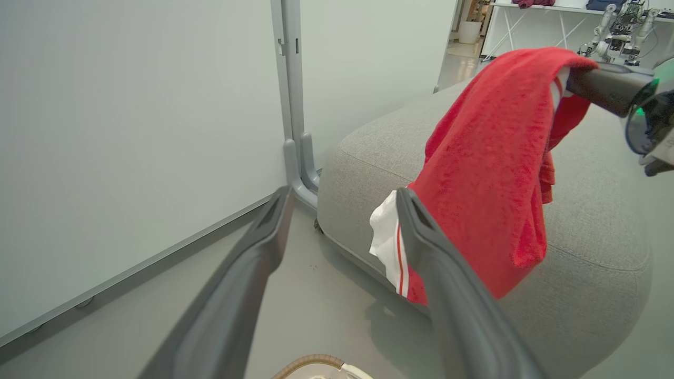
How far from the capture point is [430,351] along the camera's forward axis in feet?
1.665

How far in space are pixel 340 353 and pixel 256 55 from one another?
26.24 inches

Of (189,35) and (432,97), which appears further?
(432,97)

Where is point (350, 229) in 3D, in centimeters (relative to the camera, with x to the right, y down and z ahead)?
(2.8, 9.9, 53.4)

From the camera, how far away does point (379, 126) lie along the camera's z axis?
568 millimetres

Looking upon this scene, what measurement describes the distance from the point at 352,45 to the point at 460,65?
132.02 inches

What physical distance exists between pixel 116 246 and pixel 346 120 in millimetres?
734

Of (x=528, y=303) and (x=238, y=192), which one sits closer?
(x=528, y=303)

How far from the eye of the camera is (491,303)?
0.198ft

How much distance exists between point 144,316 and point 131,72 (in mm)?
500

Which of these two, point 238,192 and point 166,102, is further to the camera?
point 238,192

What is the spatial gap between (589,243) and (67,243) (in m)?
0.830

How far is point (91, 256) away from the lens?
19.15 inches

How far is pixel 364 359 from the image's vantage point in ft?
1.618

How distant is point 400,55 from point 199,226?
932mm

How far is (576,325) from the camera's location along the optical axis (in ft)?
1.035

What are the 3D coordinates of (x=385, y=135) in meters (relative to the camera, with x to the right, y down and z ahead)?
(0.099, -0.093, 0.524)

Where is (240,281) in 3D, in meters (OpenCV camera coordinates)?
(-0.025, 0.026, 0.066)

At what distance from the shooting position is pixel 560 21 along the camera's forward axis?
282.2 centimetres

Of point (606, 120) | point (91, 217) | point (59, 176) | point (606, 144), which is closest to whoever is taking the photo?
point (59, 176)

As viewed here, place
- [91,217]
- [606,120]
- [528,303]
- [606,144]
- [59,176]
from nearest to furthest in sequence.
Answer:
1. [528,303]
2. [59,176]
3. [91,217]
4. [606,144]
5. [606,120]

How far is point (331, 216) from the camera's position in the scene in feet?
1.861

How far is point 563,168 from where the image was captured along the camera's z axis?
41.9 centimetres
